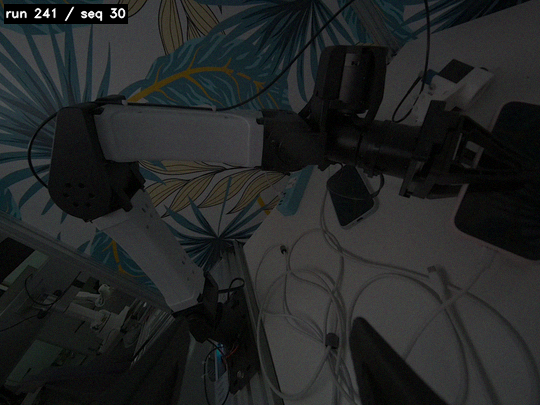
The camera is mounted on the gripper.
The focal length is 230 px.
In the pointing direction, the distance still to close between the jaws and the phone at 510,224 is 10.5 cm.
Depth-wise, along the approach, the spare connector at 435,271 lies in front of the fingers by 13.7 cm.
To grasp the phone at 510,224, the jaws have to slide right.
